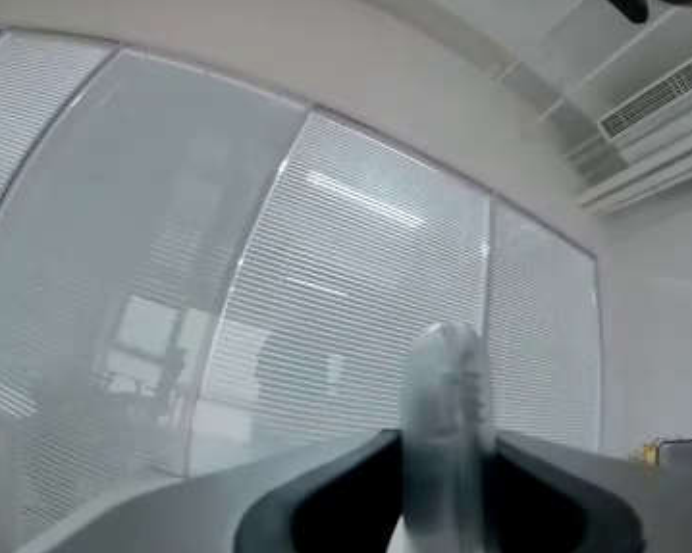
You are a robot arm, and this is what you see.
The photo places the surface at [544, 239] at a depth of 1.4 meters.
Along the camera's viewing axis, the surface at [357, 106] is 1.3 meters out.
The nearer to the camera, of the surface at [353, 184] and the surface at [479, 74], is the surface at [353, 184].
